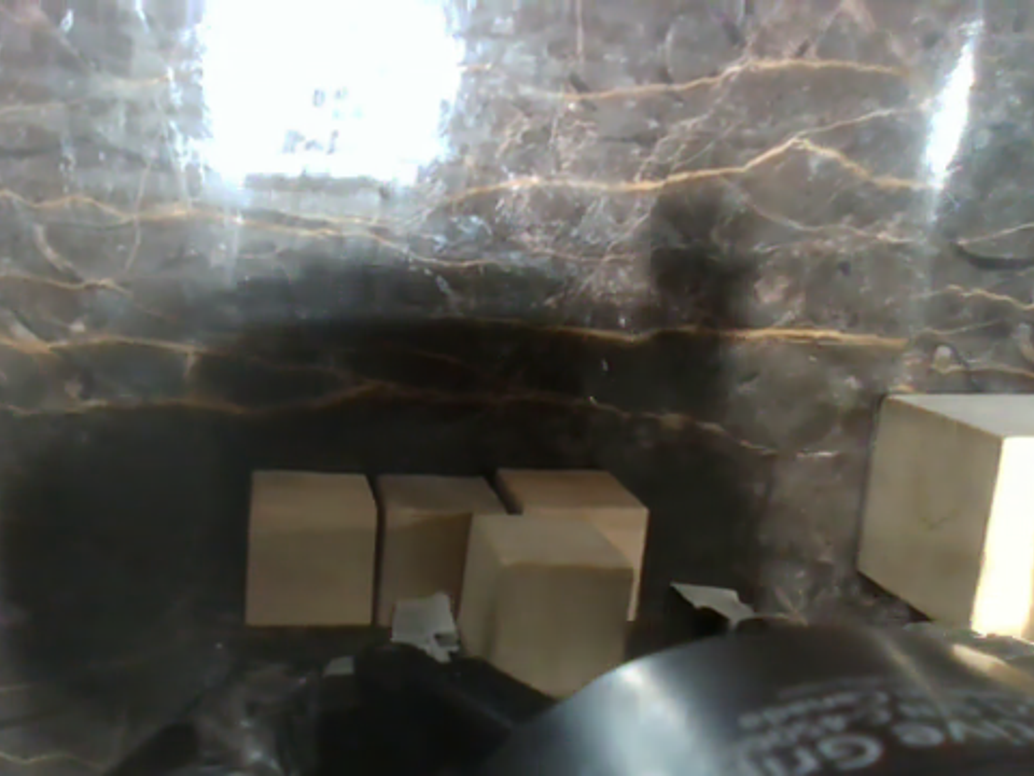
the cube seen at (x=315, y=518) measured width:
2.9 centimetres.
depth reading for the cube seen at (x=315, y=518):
22.7 centimetres.
